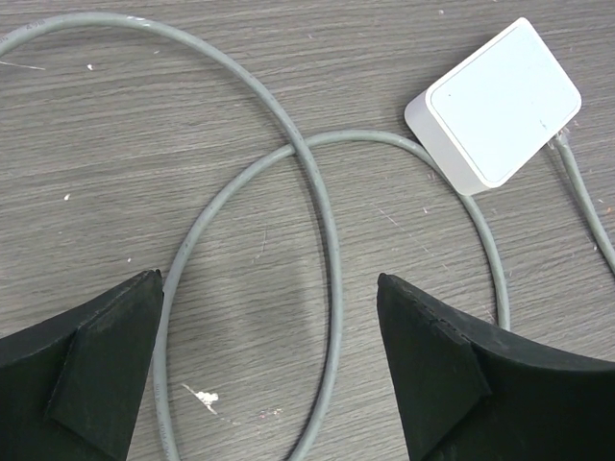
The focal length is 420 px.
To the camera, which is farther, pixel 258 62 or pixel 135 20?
pixel 258 62

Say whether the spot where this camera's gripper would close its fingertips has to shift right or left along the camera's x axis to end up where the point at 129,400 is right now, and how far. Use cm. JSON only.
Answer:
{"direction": "left", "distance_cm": 3.6}

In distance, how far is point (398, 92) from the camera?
0.870ft

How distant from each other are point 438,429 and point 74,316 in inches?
3.56

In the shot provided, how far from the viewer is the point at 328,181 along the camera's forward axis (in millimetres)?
245

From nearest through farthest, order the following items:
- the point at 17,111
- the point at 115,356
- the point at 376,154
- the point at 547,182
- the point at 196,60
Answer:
the point at 115,356 → the point at 17,111 → the point at 196,60 → the point at 376,154 → the point at 547,182

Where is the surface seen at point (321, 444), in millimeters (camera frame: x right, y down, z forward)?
(7, 116, 225)

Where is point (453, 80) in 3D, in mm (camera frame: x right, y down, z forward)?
(82, -86, 243)

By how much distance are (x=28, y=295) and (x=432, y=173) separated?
237mm

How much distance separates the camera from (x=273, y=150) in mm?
239

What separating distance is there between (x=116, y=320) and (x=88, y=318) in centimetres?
1.0

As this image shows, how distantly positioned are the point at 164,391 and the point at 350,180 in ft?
0.506

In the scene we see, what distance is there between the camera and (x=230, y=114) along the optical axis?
234 millimetres

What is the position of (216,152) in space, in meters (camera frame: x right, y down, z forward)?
(-0.051, -0.044, 0.229)

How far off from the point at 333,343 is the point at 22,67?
222mm

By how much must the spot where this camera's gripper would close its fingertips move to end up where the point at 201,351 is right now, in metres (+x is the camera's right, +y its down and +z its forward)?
(-0.042, 0.045, 0.065)

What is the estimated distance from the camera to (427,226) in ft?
0.850

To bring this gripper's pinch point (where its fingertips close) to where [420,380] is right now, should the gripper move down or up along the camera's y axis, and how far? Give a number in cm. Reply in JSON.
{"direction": "down", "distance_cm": 2.0}

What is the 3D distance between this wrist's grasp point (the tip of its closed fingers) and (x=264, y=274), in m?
0.080

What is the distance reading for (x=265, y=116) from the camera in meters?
0.240

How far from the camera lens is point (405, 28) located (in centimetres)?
27.3

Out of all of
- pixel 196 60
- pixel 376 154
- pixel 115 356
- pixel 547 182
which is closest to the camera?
pixel 115 356

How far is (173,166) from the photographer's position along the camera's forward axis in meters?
0.221

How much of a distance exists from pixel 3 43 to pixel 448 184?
249 millimetres

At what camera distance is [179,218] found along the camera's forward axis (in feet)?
0.719

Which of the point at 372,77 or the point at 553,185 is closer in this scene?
the point at 372,77
